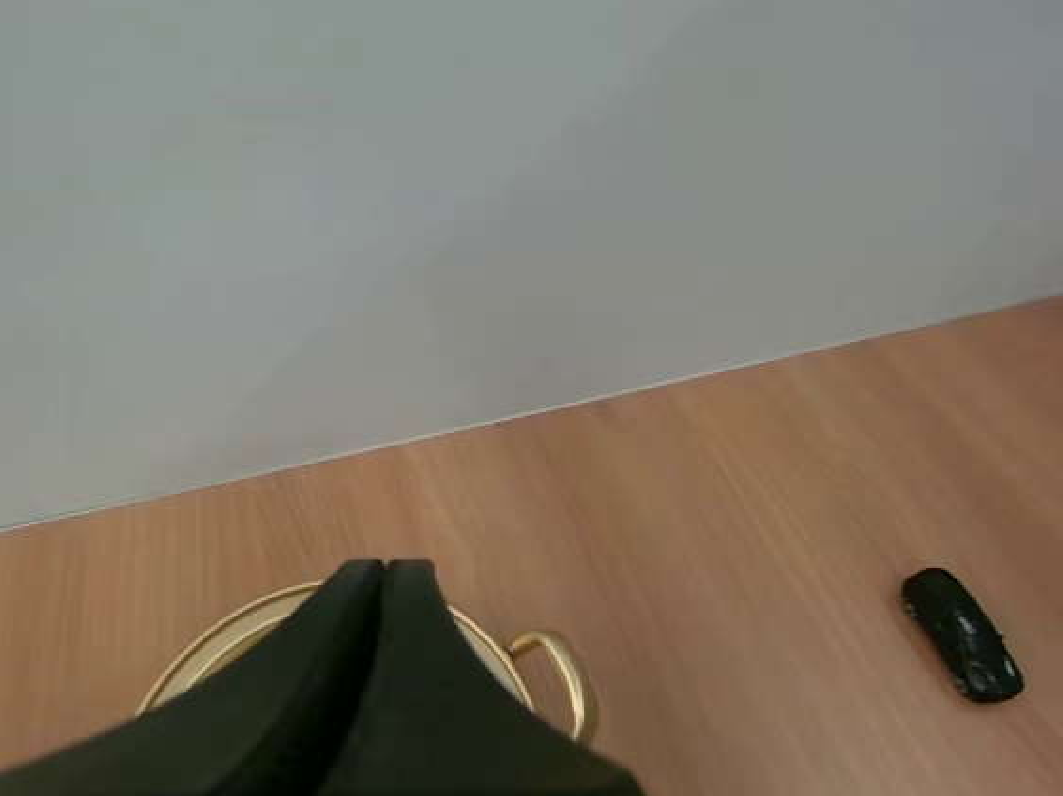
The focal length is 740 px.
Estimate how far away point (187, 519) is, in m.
0.435
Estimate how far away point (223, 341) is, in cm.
37.0
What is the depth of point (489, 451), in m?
0.464
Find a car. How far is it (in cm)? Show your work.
Position in the image: (963, 637)
Edges: (938, 653), (987, 619)
Apparent size = sqrt((987 - 938)^2 + (653 - 619)^2) = 60 px
Physical size ≈ 2.9 cm
Distance from the camera = focal length * physical size / apparent size = 740 * 2.9 / 60 = 35.8 cm
